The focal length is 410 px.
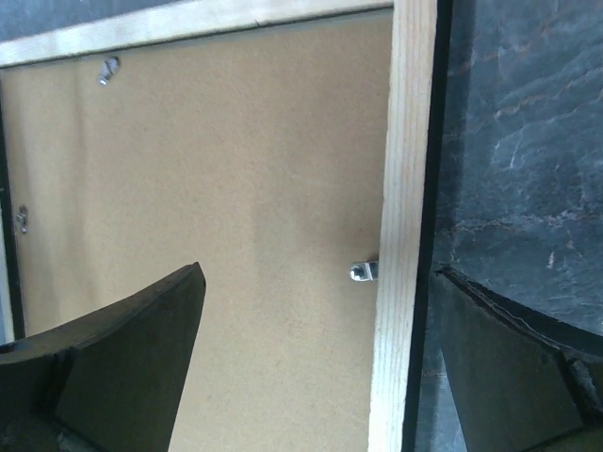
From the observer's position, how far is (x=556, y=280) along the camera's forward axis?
14.0 cm

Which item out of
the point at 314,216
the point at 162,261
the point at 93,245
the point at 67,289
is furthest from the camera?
the point at 67,289

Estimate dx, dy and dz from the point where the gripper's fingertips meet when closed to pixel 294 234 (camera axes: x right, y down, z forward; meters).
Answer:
(-0.008, -0.013, 0.045)

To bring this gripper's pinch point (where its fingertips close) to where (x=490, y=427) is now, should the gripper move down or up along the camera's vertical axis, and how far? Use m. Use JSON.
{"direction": "down", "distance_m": 0.032}

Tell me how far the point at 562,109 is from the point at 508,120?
0.017m

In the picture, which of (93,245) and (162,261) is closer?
(162,261)

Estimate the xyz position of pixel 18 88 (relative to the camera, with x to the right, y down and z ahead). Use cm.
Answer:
(-20.7, -10.1, 30.7)

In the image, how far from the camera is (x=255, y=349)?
8.54 inches

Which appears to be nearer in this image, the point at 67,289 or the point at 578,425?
the point at 578,425

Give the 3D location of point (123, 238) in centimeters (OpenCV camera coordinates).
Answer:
(-11.2, 0.8, 26.3)

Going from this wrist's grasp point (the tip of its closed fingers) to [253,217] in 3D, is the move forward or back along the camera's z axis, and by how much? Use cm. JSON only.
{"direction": "forward", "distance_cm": 5.6}

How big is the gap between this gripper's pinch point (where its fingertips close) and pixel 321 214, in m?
0.042

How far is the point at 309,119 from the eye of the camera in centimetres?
18.1

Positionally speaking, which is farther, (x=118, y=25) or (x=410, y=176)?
(x=118, y=25)

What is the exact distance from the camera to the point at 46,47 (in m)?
0.275

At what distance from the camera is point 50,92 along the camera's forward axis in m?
0.286

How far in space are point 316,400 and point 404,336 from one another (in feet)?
0.210

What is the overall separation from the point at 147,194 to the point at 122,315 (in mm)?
162

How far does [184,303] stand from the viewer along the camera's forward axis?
0.129 meters

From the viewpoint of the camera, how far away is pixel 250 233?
208 mm

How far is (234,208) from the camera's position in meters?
0.211

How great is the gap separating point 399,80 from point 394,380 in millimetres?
122

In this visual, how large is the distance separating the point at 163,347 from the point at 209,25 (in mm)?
156

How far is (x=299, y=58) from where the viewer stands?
0.586ft

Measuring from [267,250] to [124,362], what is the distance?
0.116 m

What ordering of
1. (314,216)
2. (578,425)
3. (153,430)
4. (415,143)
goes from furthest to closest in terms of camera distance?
1. (314,216)
2. (415,143)
3. (153,430)
4. (578,425)

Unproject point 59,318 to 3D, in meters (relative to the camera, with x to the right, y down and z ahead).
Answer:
(-0.184, 0.071, 0.318)
